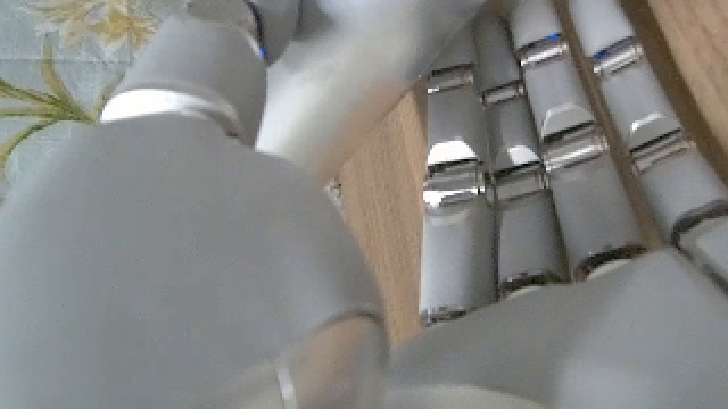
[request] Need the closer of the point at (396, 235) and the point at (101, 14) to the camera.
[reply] The point at (396, 235)
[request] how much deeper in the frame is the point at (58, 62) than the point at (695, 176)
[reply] About 391 mm
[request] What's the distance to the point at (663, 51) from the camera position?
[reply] About 140 mm
